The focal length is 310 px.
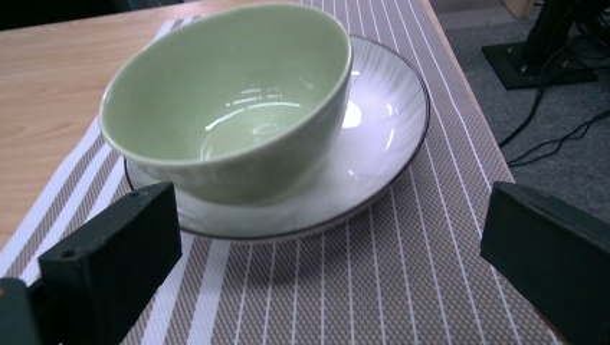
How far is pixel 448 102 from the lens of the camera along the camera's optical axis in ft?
0.704

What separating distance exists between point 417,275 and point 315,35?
134mm

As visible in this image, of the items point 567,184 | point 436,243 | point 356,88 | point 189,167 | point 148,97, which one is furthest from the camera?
point 567,184

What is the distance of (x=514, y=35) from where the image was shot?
1.402 m

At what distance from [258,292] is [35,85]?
363 mm

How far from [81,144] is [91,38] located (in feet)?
0.767

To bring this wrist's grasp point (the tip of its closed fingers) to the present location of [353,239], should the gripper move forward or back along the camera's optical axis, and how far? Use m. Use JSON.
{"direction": "forward", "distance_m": 0.048}

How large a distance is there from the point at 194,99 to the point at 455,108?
0.172 meters

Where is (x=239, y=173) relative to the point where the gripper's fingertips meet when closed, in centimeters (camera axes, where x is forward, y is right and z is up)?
(0.6, -3.3, 0.6)

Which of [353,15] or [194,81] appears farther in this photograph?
[353,15]

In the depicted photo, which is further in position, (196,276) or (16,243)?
(16,243)

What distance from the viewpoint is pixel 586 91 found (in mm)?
1111

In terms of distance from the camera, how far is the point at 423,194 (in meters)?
0.170

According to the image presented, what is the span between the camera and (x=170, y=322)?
14.8 cm

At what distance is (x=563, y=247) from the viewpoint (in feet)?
0.206

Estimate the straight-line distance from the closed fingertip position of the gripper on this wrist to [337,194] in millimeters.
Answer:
63

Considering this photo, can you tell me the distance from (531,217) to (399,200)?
101 millimetres

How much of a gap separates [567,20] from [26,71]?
147.4 centimetres

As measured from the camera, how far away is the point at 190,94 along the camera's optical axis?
0.642 feet

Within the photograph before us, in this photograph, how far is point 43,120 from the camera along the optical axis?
0.947ft

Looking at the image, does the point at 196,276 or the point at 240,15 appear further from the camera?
the point at 240,15

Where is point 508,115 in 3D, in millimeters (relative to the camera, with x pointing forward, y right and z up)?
(1102, 724, 201)

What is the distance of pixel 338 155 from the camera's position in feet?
0.639

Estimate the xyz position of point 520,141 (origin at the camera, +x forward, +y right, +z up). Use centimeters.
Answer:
(102.0, 70.9, 10.1)

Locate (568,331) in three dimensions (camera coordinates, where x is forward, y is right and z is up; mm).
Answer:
(63, 53, -32)

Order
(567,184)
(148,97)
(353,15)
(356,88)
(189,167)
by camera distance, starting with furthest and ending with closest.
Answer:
(567,184)
(353,15)
(356,88)
(148,97)
(189,167)

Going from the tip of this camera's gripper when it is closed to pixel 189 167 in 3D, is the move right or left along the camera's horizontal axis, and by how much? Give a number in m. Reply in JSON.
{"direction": "left", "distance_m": 0.050}
